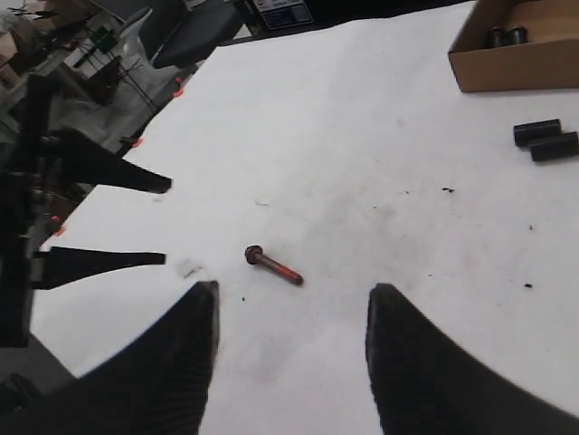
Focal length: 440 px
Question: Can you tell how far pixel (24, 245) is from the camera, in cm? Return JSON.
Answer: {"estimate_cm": 25.2}

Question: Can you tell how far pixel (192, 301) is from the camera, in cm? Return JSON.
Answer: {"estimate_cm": 9.9}

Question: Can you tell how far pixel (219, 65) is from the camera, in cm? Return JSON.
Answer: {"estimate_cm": 89.3}

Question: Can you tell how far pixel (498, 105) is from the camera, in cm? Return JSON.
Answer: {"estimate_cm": 43.1}

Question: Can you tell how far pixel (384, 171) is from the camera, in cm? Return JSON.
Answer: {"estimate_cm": 45.3}

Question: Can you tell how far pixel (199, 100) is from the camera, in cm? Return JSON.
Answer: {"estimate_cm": 83.1}

